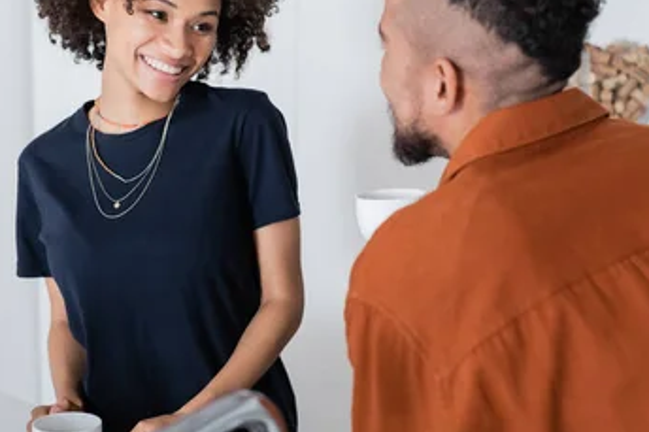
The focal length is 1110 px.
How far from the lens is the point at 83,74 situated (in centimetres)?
308

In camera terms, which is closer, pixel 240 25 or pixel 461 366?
pixel 461 366

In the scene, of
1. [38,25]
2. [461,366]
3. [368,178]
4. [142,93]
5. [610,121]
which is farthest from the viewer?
[38,25]

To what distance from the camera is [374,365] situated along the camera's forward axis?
3.49 ft

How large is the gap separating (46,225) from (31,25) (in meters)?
1.64

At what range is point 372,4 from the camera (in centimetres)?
239

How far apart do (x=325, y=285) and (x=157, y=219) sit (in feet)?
3.15

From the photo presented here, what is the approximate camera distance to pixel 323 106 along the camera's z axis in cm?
252

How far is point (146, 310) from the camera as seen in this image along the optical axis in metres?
1.68

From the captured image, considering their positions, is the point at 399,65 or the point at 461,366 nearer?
the point at 461,366

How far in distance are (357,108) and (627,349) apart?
1506 millimetres

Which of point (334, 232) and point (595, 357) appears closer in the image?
point (595, 357)

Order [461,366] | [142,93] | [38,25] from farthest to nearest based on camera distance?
[38,25] > [142,93] > [461,366]

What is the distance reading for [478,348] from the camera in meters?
0.99

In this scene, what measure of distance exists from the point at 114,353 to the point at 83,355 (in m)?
0.09

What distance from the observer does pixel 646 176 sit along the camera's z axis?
3.57 ft

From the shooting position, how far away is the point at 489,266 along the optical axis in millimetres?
999

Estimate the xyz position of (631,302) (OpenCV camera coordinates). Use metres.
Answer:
(0.28, 0.08, 1.02)

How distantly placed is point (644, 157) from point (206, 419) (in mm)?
550

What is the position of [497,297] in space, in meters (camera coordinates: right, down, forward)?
(0.15, 0.07, 0.99)

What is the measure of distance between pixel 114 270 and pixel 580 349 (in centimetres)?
87

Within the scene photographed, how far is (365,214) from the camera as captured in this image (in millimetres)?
2042

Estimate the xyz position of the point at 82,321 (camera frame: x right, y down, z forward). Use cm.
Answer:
(-37, 16, 172)
